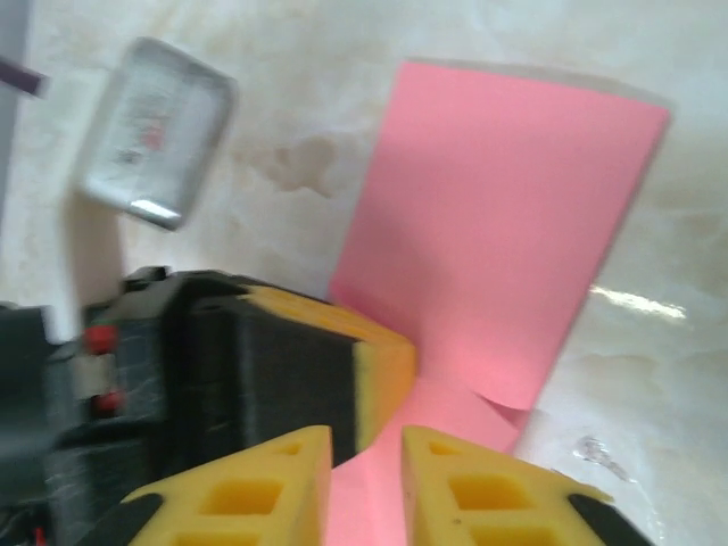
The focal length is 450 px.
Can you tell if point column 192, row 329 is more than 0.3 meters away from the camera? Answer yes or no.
No
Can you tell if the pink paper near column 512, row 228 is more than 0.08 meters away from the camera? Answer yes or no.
Yes
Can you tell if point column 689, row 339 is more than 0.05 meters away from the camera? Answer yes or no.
Yes
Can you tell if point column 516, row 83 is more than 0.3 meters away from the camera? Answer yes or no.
No
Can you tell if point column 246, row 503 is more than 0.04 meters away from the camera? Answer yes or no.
Yes
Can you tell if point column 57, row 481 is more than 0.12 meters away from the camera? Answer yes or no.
No
